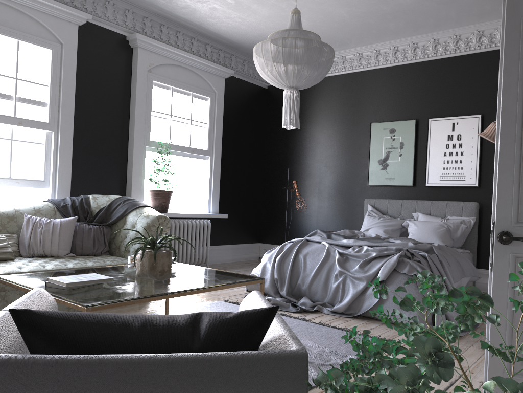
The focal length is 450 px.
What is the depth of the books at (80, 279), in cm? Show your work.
Edges: (51, 283), (111, 277)
Physical size ≈ 36.5 cm
Size in pixels = √((111 − 51)² + (283 − 277)²) = 60 px
Depth = focal length × physical size / size in pixels = 450 × 36.5 / 60 = 273.8 cm
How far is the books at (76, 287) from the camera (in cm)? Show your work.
Edges: (45, 285), (102, 286)
Physical size ≈ 35.2 cm
Size in pixels = √((102 − 45)² + (286 − 285)²) = 57 px
Depth = focal length × physical size / size in pixels = 450 × 35.2 / 57 = 277.9 cm
